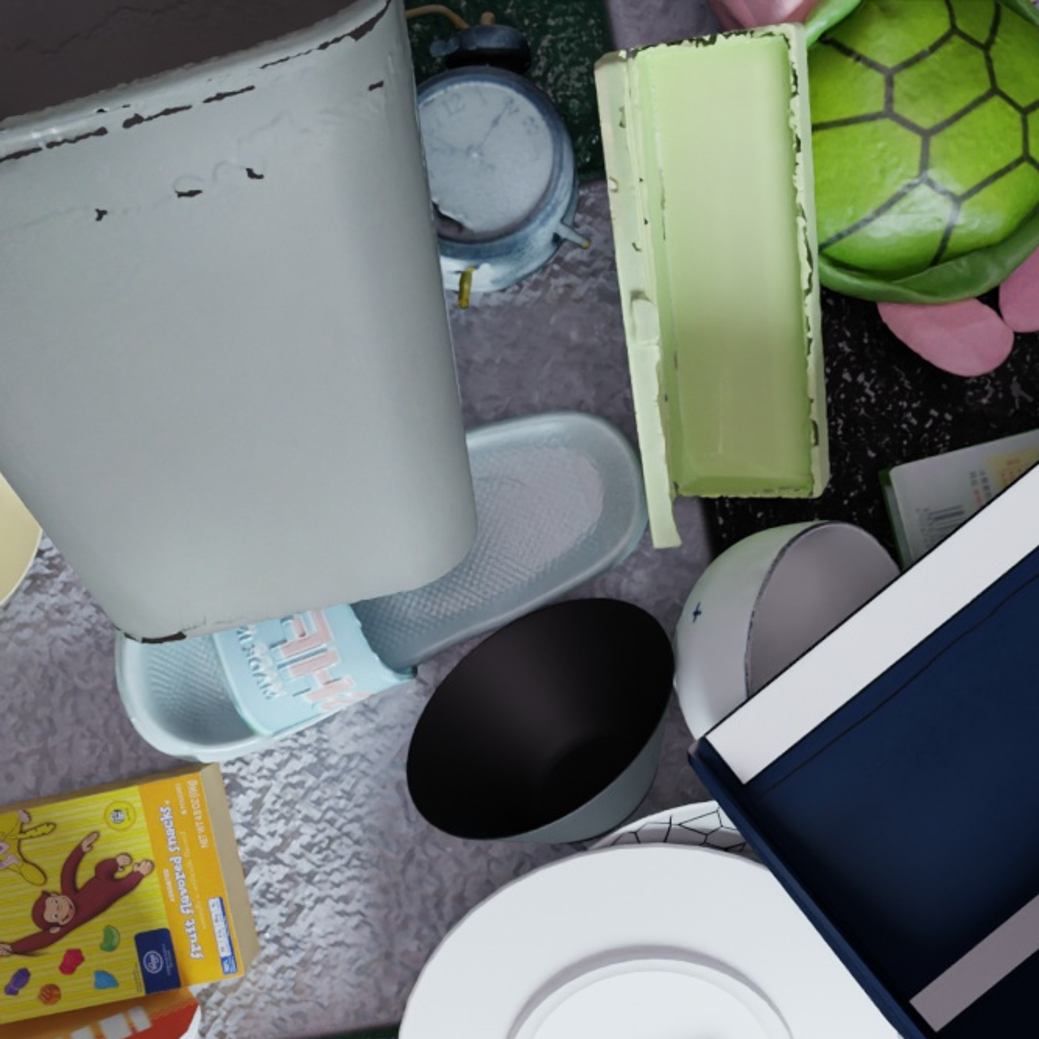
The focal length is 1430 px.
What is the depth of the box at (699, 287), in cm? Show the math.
Edges: (699, 39), (748, 498)
Real size ≈ 18.1 cm
Size in pixels = √((748 - 699)² + (498 - 39)²) = 462 px
Depth = focal length · real size / size in pixels = 1430 · 18.1 / 462 = 56.0 cm
